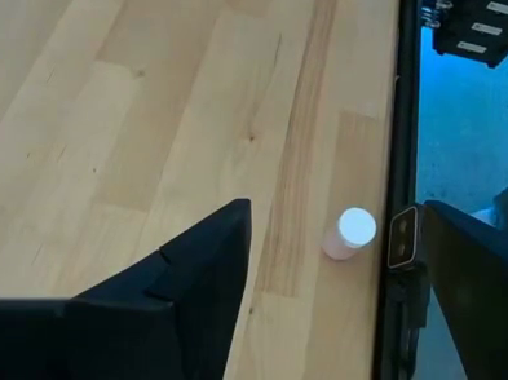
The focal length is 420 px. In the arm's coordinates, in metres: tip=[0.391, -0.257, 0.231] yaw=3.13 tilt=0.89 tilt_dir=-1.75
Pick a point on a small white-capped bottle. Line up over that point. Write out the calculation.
Small white-capped bottle: at (353, 232)
Where the gripper would land: (248, 332)
Error right in the image ≈ 0.062 m
Error up in the image ≈ 0.059 m
Image right, in the arm's axes = (cos(yaw), sin(yaw)) = (cos(3.13), sin(3.13)) = (-1.000, 0.012)
Image up, in the arm's axes = (-sin(yaw), cos(yaw)) = (-0.012, -1.000)
Move = error right × image right + error up × image up = 0.062 × (-1.000, 0.012) + 0.059 × (-0.012, -1.000) = (-0.063, -0.058) m
Target = tip + move = (0.391, -0.257) + (-0.063, -0.058) = (0.328, -0.315) m
Distance to move = √((-0.063)² + (-0.058)²) = 0.086 m
Lined up already (within 0.02 m)? 0.086 ≥ 0.02, so no
